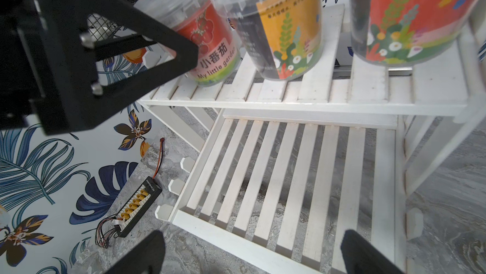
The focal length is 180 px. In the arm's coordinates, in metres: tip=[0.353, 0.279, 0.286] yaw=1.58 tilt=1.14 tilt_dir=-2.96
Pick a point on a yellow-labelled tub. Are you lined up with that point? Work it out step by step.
Yellow-labelled tub: at (288, 29)
Where the gripper would land if it went straight down: (300, 263)
Offset right in the picture ≈ 0.037 m, after correcting for the viewing angle (in raw pixels, the point is left of the landing spot)
Offset up in the picture ≈ 0.094 m
Picture right, in the arm's axes = (cos(yaw), sin(yaw)) = (cos(1.58), sin(1.58)) = (-0.009, 1.000)
Picture up, in the arm's axes = (-sin(yaw), cos(yaw)) = (-1.000, -0.009)
Move = offset right × picture right + offset up × picture up = 0.037 × (-0.009, 1.000) + 0.094 × (-1.000, -0.009) = (-0.094, 0.036) m
Target = tip + move = (0.353, 0.279) + (-0.094, 0.036) = (0.259, 0.315) m
Distance to move = √((-0.094)² + 0.036²) = 0.101 m
Lined up (within 0.02 m)? 0.101 ≥ 0.02, so no
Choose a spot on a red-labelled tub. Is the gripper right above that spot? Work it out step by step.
Red-labelled tub: at (414, 17)
Where the gripper would land if it went straight down: (300, 263)
Offset right in the picture ≈ 0.092 m
Offset up in the picture ≈ 0.074 m
Picture right, in the arm's axes = (cos(yaw), sin(yaw)) = (cos(1.58), sin(1.58)) = (-0.009, 1.000)
Picture up, in the arm's axes = (-sin(yaw), cos(yaw)) = (-1.000, -0.009)
Move = offset right × picture right + offset up × picture up = 0.092 × (-0.009, 1.000) + 0.074 × (-1.000, -0.009) = (-0.075, 0.091) m
Target = tip + move = (0.353, 0.279) + (-0.075, 0.091) = (0.278, 0.370) m
Distance to move = √((-0.075)² + 0.091²) = 0.118 m
Lined up (within 0.02 m)? 0.118 ≥ 0.02, so no
